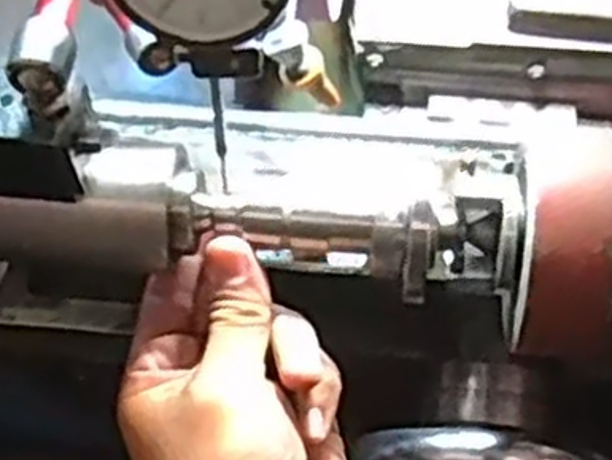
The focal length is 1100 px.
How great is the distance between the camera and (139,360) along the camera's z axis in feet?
1.379

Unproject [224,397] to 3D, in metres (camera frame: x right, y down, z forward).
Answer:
(-0.028, 0.058, 0.384)

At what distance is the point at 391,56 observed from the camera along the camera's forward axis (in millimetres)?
551

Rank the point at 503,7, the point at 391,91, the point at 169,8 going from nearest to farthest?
the point at 169,8 → the point at 503,7 → the point at 391,91

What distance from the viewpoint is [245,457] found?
14.69 inches

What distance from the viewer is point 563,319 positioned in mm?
372

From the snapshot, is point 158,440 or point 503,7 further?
point 503,7

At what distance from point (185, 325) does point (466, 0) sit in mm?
222

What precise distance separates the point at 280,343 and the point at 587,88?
24.5cm

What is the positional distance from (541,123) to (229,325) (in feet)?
0.836

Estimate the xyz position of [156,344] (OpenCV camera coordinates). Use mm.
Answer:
(-57, 44, 422)

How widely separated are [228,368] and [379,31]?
8.72 inches

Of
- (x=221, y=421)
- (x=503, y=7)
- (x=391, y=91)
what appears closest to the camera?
(x=221, y=421)

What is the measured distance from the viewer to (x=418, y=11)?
546mm

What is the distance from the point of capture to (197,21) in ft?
1.109

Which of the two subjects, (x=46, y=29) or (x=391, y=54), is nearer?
(x=46, y=29)

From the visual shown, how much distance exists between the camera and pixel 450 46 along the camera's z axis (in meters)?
0.536

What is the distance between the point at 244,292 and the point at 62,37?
4.37 inches

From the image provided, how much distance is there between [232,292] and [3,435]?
68.8 centimetres

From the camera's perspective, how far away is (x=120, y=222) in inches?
15.40

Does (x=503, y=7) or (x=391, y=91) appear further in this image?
(x=391, y=91)

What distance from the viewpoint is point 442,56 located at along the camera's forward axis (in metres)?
0.543

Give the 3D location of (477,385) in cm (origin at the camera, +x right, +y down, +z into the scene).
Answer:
(8.0, 7.3, 51.4)
